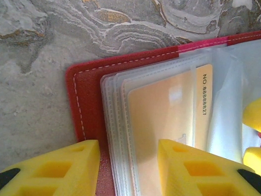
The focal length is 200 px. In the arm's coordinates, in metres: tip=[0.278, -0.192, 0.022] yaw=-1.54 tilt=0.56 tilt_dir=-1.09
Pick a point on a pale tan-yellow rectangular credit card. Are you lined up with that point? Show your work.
Pale tan-yellow rectangular credit card: pixel (163, 121)
Where the gripper would land: (126, 148)
Gap right in the picture ~ 0.021 m
Gap up in the picture ~ 0.009 m
Picture right, in the arm's axes = (cos(yaw), sin(yaw)) = (cos(-1.54), sin(-1.54)) = (0.031, -1.000)
Picture up, in the arm's axes = (-sin(yaw), cos(yaw)) = (1.000, 0.031)
Move = gap right * picture right + gap up * picture up = 0.021 * (0.031, -1.000) + 0.009 * (1.000, 0.031) = (0.010, -0.021) m
Goal = tip + move = (0.278, -0.192) + (0.010, -0.021) = (0.288, -0.213) m
Distance to move = sqrt(0.010**2 + (-0.021)**2) = 0.023 m
Lined up (within 0.02 m)? 0.023 >= 0.02, so no
